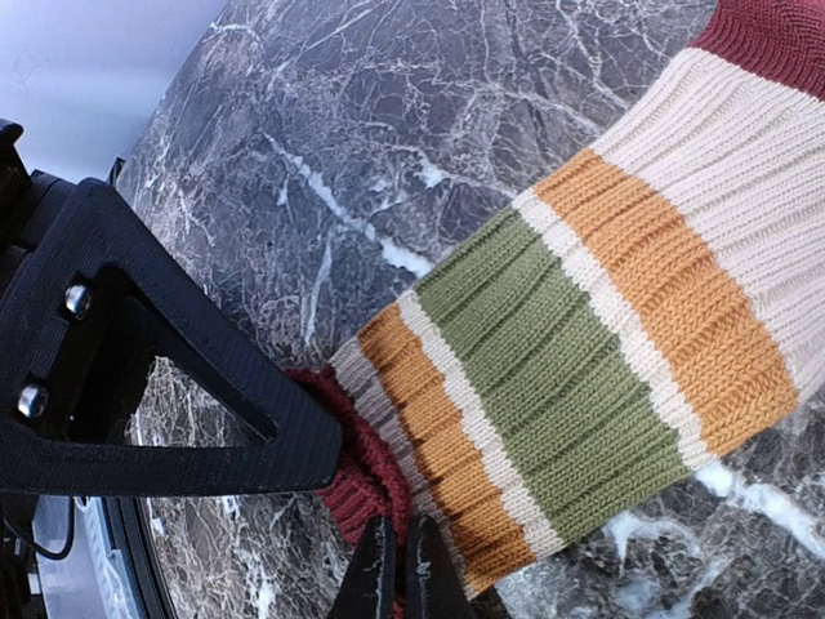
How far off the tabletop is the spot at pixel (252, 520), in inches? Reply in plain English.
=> Its height is 0.0 inches.
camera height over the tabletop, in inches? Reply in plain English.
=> The camera is at 3.6 inches.
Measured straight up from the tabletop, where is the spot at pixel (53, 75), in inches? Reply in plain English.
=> Its height is 4.5 inches.
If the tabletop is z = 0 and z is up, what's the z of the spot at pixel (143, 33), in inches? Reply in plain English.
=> It's 1.9 inches up.
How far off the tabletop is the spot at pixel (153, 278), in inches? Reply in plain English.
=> Its height is 2.4 inches.
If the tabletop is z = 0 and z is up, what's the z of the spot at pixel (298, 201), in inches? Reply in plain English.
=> Its height is 0.0 inches.
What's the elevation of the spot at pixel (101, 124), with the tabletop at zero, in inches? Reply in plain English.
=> It's 1.4 inches up.
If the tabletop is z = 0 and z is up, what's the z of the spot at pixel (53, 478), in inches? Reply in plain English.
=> It's 3.0 inches up.
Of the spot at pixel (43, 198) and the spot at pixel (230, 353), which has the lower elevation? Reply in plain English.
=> The spot at pixel (230, 353) is lower.
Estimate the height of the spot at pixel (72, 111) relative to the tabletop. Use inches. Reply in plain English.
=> It's 3.0 inches up.
